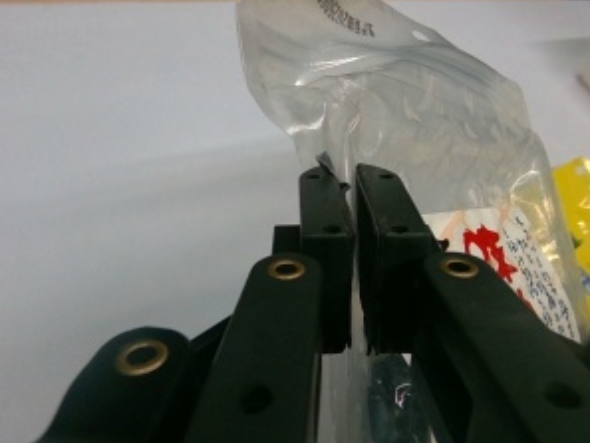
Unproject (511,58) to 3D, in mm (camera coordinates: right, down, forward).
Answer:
(220, -165, 424)

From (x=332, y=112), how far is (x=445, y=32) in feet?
1.152

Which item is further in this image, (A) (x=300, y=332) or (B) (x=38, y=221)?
(B) (x=38, y=221)

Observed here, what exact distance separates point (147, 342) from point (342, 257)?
1.58 inches

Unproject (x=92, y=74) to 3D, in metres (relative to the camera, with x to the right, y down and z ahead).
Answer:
(-0.124, -0.090, 0.270)

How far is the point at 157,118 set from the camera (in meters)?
0.263

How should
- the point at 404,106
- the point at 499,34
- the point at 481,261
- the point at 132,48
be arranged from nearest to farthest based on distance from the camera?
the point at 481,261, the point at 404,106, the point at 132,48, the point at 499,34

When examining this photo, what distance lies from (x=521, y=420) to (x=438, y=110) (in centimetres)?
12.4

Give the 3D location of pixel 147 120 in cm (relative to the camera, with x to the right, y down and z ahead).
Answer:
(-8.7, -6.0, 26.1)

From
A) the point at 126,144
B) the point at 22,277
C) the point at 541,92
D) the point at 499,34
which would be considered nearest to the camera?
the point at 22,277

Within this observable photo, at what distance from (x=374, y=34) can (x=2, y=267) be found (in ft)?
0.596

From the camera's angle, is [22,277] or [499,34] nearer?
[22,277]

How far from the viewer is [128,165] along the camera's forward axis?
238 mm

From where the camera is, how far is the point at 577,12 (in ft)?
1.790

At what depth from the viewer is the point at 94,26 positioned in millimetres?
294

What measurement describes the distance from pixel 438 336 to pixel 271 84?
0.100 meters

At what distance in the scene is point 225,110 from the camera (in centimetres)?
28.1

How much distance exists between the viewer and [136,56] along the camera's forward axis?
11.36 inches

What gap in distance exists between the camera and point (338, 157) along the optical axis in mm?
125

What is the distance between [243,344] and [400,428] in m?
0.057

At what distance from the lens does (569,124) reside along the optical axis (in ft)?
1.255

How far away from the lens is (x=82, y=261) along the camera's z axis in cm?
20.2

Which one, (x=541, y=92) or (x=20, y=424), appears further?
(x=541, y=92)
